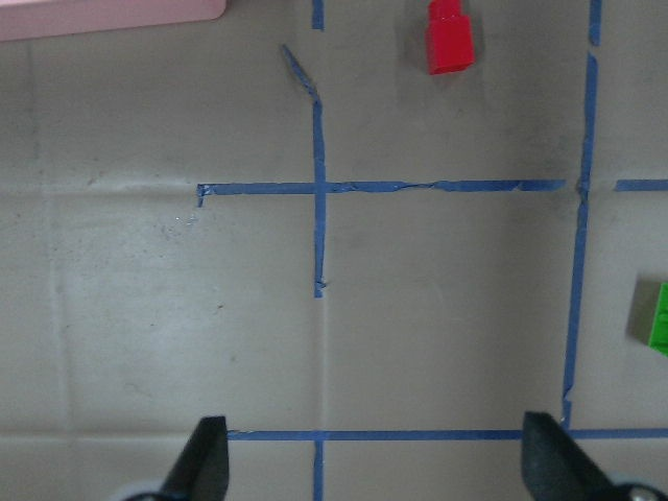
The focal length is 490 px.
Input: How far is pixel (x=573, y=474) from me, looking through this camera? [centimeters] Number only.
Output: 11
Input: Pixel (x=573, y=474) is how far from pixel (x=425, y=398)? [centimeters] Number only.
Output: 37
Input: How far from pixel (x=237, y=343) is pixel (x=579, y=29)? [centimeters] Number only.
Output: 41
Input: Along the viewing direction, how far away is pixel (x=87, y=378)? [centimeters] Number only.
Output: 47
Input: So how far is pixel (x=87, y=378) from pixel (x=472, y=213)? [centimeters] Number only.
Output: 40
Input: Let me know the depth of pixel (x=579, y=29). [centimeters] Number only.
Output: 42
